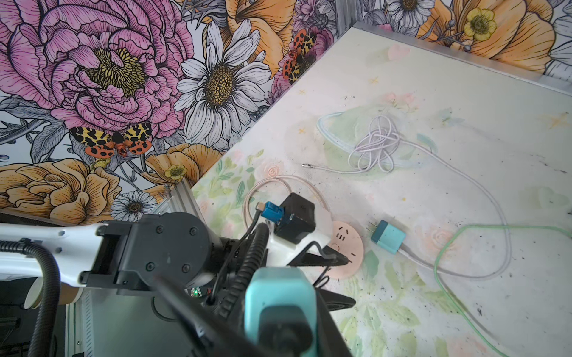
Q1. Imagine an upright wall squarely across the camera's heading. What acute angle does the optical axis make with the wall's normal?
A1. around 56 degrees

